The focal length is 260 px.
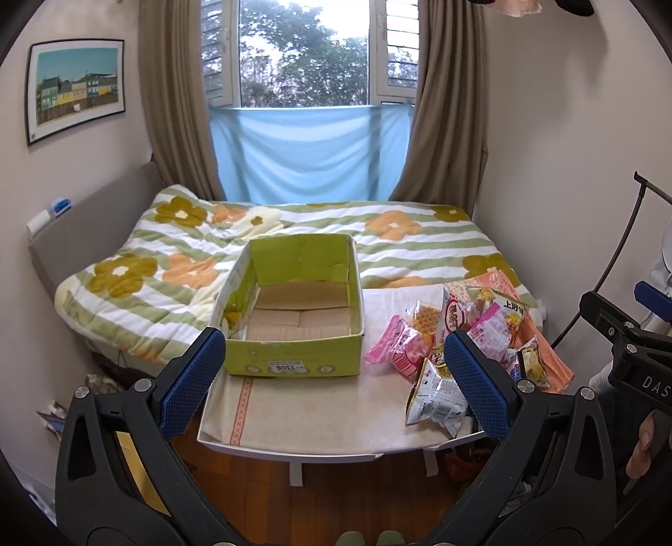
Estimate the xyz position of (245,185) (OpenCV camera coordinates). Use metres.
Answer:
(-0.657, -0.552, 1.725)

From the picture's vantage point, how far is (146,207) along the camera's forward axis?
1234 millimetres

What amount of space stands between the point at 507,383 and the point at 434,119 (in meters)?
1.62

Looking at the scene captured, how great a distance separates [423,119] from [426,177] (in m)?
0.40

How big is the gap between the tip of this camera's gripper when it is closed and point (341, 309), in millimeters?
454

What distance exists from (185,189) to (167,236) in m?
0.51

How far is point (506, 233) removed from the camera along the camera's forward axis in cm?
119.6

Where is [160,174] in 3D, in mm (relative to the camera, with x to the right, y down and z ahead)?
(-1215, -597, 1404)

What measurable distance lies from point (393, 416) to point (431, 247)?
3.088 ft

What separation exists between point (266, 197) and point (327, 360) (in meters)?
1.59

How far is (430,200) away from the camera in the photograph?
1.63 m

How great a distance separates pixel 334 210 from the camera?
1.45 metres

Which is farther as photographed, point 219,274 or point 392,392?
point 219,274

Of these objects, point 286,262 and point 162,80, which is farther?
point 162,80

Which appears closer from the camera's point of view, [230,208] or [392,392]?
[392,392]

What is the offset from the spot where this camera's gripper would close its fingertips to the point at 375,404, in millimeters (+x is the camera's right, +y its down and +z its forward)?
(71, 223, 277)

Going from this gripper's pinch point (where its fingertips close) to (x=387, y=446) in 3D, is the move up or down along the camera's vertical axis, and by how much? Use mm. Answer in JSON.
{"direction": "down", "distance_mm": 267}

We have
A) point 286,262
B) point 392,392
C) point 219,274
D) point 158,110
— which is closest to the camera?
point 392,392

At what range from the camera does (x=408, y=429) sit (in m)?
0.36

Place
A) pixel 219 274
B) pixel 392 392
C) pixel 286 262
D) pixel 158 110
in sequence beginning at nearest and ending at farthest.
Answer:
pixel 392 392
pixel 286 262
pixel 219 274
pixel 158 110

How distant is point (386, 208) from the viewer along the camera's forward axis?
4.838 feet

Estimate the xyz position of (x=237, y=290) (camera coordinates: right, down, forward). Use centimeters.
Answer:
(-22.0, 6.5, 54.4)

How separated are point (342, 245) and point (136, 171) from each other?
1.47m

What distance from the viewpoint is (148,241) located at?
100.1 centimetres

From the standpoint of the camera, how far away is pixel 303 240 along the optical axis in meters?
0.62

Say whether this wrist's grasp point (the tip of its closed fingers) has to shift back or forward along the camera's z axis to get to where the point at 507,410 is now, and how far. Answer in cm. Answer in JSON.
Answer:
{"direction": "back", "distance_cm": 6.9}

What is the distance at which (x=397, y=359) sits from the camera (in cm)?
43.7
